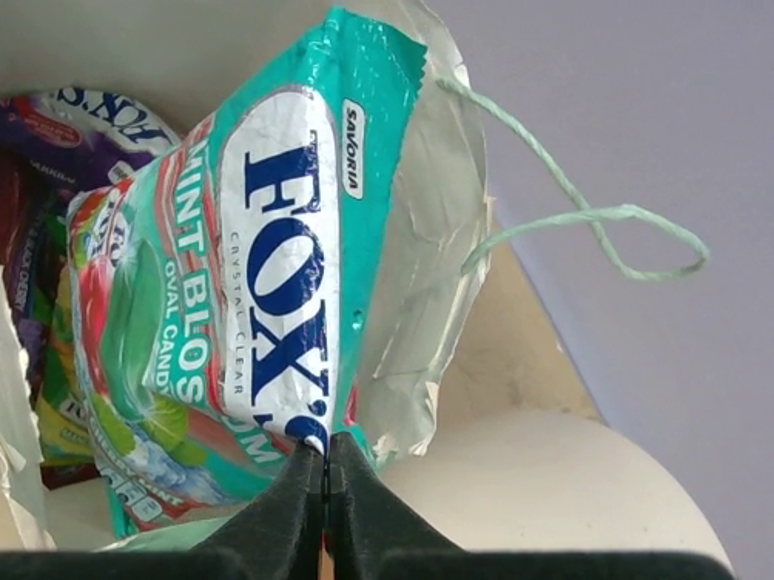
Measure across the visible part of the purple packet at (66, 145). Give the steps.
True span: about 5.1 cm
Edges: (45, 175), (104, 93)
Span in pixels = sqrt((104 - 45)^2 + (175 - 93)^2) = 101 px
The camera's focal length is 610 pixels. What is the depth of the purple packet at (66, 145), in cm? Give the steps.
Depth = focal length * true span / span in pixels = 610 * 5.1 / 101 = 30.8 cm
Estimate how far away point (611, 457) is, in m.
0.29
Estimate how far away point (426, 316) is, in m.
0.25
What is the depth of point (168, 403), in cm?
16.7
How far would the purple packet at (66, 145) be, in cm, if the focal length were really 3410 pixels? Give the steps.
Depth = focal length * true span / span in pixels = 3410 * 5.1 / 101 = 172.2 cm
